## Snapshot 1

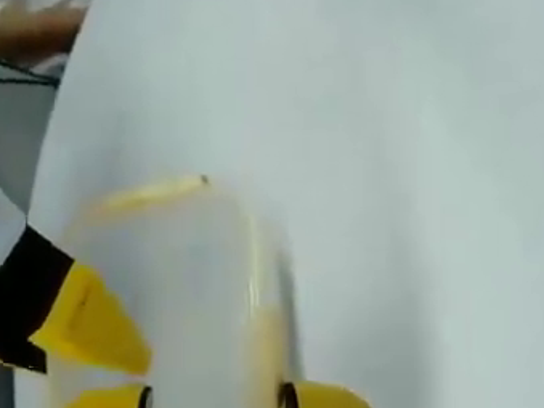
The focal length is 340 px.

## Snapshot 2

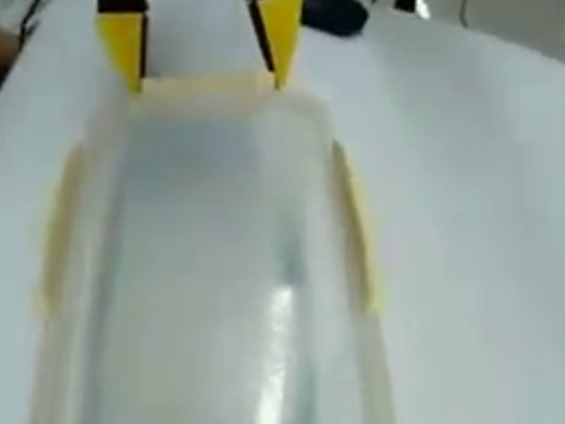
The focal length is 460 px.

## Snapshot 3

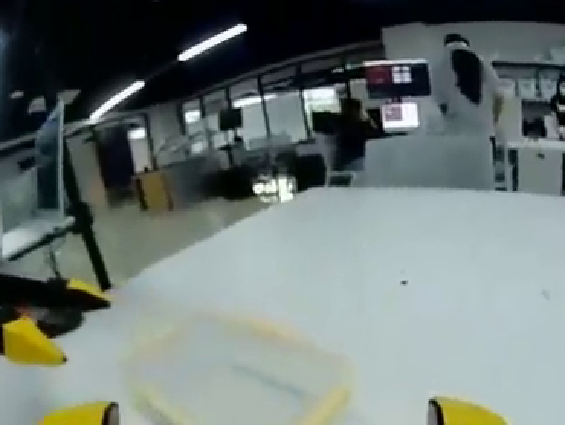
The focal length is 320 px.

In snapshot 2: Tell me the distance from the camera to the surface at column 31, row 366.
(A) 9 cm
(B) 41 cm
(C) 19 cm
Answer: (C) 19 cm
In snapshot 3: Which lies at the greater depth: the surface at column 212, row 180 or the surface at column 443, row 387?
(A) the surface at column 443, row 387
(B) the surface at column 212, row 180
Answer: (B) the surface at column 212, row 180
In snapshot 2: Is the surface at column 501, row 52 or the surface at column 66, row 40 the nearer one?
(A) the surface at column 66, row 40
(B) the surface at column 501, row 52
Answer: (A) the surface at column 66, row 40
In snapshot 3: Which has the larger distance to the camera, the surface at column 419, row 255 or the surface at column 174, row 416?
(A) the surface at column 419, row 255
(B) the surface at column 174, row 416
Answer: (A) the surface at column 419, row 255
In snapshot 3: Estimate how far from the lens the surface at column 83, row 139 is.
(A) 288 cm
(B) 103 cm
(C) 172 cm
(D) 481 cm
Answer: (D) 481 cm
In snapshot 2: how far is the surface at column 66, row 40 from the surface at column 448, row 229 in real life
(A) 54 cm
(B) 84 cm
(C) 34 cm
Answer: (C) 34 cm
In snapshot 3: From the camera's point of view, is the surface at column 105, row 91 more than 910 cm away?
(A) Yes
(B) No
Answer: (B) No
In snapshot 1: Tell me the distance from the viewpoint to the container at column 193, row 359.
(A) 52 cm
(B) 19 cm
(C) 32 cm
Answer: (B) 19 cm
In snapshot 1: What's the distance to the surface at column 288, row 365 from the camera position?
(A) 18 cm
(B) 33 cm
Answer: (A) 18 cm
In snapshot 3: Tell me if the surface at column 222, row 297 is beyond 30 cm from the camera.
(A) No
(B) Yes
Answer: (B) Yes
